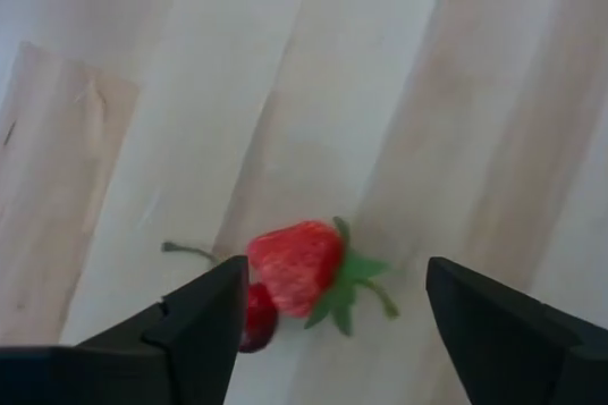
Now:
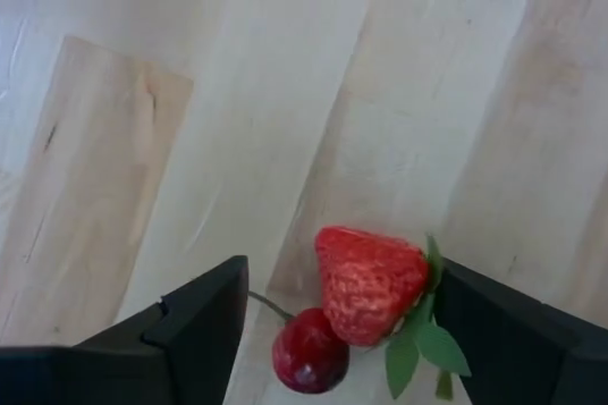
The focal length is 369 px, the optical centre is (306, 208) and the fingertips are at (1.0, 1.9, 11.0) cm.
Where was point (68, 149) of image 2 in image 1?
[26, 145]
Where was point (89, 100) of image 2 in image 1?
[44, 102]
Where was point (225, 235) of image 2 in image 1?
[169, 221]
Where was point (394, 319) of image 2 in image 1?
[317, 288]
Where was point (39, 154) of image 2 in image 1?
out of view
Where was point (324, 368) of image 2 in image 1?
[257, 332]
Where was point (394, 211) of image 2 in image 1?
[315, 199]
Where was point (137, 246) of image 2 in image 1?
[91, 232]
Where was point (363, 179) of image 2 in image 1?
[288, 174]
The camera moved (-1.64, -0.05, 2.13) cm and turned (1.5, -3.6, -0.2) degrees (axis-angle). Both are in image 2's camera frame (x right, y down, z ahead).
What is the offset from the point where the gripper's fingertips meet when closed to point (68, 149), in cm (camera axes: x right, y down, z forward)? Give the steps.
In image 1: (26, 145)
Lens distortion: small
With the camera's turn undone = (26, 145) rotated by (-1.5, 3.6, 0.2) degrees = (62, 157)
Shift in y = 157 - 149 = 8 px, too small to triangulate
Estimated depth ≈ 12.0 cm
Right of the camera = (x - centre x) × depth / focal length = (68 - 306) × 12.0 / 369 = -7.7 cm
Down from the camera = (y - centre y) × depth / focal length = (149 - 208) × 12.0 / 369 = -1.9 cm
Offset = (right, down, depth) - fingertips = (-7.7, -1.9, 12.0) - (1.0, 1.9, 11.0) = (-8.7, -3.8, 1.0) cm
Between the fingers? no
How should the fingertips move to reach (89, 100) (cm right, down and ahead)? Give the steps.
In image 1: (44, 102)
Lens distortion: small
With the camera's turn undone = (44, 102) rotated by (-1.5, 3.6, 0.2) degrees = (79, 116)
Shift in y = 116 - 100 = 16 px
Pixels from centre = 116 - 208 = -92 px
Depth = (focal length × move down - pixels from centre × move ahead) / shift = (369 × (-0.05) - (-92) × 2.13) / 16 = (-18.45 - (-195.96)) / 16 = 177.51 / 16 = 11.1 cm
Right of the camera = (x - centre x) × depth / focal length = (89 - 306) × 11.1 / 369 = -6.5 cm
Down from the camera = (y - centre y) × depth / focal length = (100 - 208) × 11.1 / 369 = -3.2 cm
Offset = (right, down, depth) - fingertips = (-6.5, -3.2, 11.1) - (1.0, 1.9, 11.0) = (-7.5, -5.1, 0.1) cm
Between the fingers? no
